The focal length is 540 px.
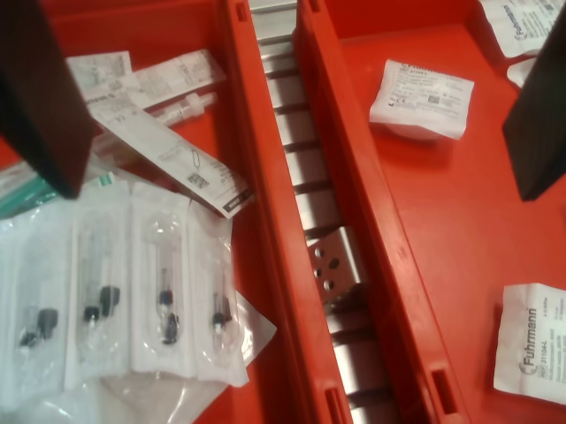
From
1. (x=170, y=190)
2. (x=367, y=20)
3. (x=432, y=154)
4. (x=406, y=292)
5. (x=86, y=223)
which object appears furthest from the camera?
(x=367, y=20)

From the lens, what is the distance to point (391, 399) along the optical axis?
34.3 cm

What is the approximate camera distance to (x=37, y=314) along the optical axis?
307 mm

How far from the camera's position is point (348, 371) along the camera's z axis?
13.86 inches

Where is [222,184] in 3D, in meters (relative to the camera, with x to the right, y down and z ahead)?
(-0.043, -0.016, 0.383)

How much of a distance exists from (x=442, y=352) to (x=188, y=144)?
0.229 metres

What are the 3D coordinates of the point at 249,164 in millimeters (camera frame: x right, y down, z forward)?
(-24, -29, 380)

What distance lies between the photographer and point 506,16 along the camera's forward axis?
0.471m

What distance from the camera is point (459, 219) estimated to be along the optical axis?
0.404 m

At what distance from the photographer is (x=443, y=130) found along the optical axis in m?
0.402

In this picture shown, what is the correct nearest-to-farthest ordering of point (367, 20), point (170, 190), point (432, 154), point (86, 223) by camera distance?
1. point (86, 223)
2. point (170, 190)
3. point (432, 154)
4. point (367, 20)

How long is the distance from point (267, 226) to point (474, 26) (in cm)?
30.8

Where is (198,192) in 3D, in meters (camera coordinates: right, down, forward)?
(-0.058, -0.010, 0.368)

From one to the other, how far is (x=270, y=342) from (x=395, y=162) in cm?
17.5

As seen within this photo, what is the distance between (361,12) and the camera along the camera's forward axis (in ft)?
1.546

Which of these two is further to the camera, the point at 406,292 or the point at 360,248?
the point at 360,248

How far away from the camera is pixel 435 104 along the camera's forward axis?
0.404 m

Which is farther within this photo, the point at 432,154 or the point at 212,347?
the point at 432,154

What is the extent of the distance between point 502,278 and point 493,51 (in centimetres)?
21.6

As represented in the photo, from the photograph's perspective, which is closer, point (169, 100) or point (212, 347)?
point (212, 347)

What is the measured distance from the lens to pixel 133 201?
349 millimetres

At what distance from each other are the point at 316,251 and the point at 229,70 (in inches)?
6.70

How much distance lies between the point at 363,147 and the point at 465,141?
13.7 centimetres
